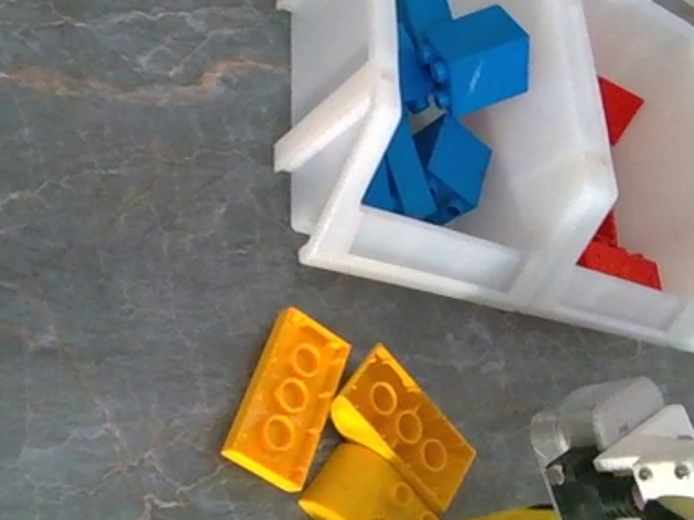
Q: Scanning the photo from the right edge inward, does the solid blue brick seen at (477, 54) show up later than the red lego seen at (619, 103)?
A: yes
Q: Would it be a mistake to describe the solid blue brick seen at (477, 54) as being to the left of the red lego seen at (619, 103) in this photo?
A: no
